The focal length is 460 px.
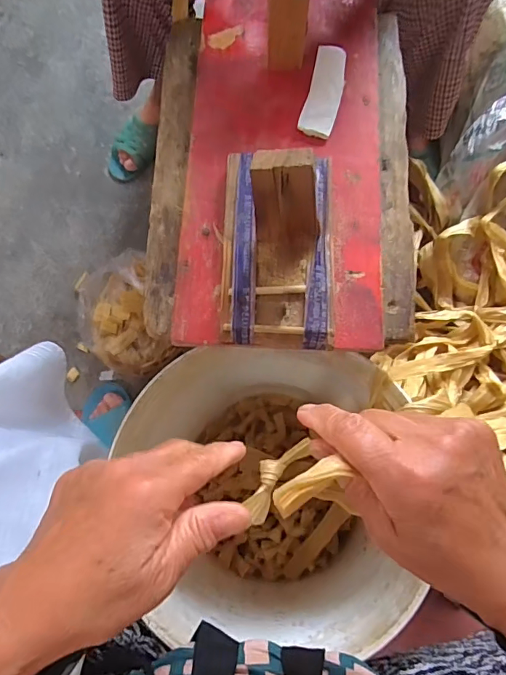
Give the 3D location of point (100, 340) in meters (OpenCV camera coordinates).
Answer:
(-0.252, 0.004, 0.761)

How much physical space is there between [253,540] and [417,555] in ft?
1.504

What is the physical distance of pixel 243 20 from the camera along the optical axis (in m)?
0.451

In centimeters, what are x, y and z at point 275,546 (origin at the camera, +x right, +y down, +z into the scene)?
(3.0, 28.5, 62.7)

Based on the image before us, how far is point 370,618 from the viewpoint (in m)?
0.415

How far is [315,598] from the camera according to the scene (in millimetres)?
568

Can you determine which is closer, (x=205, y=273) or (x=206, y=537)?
(x=206, y=537)

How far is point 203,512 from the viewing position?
24.9cm

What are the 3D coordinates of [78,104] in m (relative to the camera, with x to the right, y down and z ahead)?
(-0.364, -0.487, 0.964)

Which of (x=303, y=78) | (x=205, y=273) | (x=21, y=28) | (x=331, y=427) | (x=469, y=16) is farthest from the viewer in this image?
(x=21, y=28)

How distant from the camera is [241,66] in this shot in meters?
0.430

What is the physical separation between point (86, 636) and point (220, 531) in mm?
77

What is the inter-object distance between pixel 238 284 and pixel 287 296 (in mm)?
39

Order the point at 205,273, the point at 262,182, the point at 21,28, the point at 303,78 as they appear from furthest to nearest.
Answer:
1. the point at 21,28
2. the point at 303,78
3. the point at 205,273
4. the point at 262,182

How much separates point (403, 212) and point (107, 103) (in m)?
0.797

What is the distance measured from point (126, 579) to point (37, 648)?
0.046m

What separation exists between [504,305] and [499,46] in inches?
16.17

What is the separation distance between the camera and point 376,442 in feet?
0.746

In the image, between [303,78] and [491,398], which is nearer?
[303,78]

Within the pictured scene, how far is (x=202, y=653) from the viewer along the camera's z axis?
0.336 m

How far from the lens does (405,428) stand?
0.238 meters

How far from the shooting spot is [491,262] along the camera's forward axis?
2.565 feet

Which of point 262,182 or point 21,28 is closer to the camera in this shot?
point 262,182
